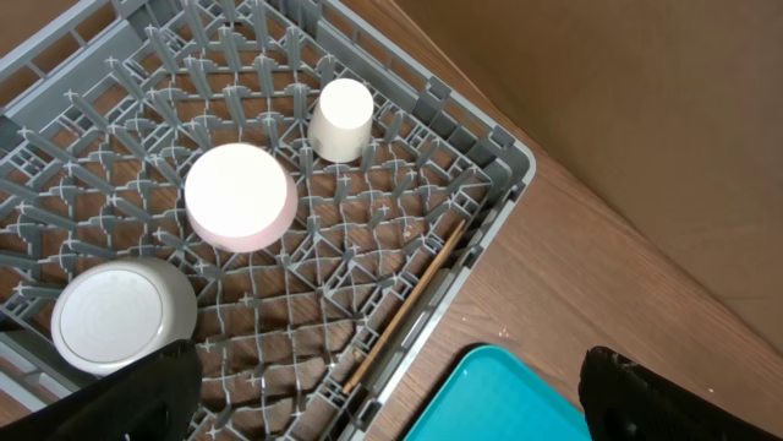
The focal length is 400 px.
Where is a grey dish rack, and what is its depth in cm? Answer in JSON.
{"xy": [202, 72], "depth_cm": 47.9}
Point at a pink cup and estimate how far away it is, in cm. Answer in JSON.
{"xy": [240, 185], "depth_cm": 40.1}
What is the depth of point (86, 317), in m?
0.344
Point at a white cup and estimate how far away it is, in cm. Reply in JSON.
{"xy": [124, 312], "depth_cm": 35.1}
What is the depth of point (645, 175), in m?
0.512
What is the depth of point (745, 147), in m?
0.397
